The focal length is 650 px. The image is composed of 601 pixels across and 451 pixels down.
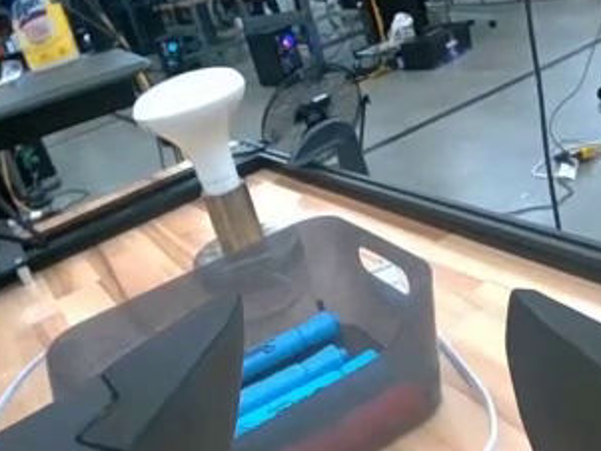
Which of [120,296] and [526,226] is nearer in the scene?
[526,226]

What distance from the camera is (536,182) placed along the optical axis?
2481 millimetres

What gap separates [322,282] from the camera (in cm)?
45.2

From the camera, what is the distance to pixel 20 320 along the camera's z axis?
62.5 cm

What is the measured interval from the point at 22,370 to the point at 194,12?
4275 millimetres

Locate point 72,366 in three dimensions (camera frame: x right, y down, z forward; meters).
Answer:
(-0.129, 0.080, 0.372)

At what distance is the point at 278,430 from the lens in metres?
0.31

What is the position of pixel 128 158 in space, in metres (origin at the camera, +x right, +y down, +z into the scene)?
(-0.848, -0.333, 3.214)

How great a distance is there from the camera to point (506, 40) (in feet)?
14.74

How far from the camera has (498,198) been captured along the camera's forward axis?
244.8 cm

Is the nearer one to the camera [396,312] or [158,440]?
[158,440]

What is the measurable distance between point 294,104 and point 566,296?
9.066 feet

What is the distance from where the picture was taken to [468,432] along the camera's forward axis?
0.34 meters

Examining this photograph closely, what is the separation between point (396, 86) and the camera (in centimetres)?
419.5

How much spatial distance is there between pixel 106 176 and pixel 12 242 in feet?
7.65

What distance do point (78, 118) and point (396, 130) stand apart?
2576 millimetres

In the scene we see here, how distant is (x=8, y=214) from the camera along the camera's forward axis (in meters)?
0.80

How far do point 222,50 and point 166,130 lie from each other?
432.1 centimetres

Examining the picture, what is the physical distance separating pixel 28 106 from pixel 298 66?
3638mm

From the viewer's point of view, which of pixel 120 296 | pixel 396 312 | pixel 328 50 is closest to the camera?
pixel 396 312

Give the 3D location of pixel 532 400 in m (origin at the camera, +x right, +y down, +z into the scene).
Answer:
(0.034, 0.026, 0.095)

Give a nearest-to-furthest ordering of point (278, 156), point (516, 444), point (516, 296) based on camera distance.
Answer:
point (516, 296) → point (516, 444) → point (278, 156)

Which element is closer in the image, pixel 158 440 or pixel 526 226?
pixel 158 440
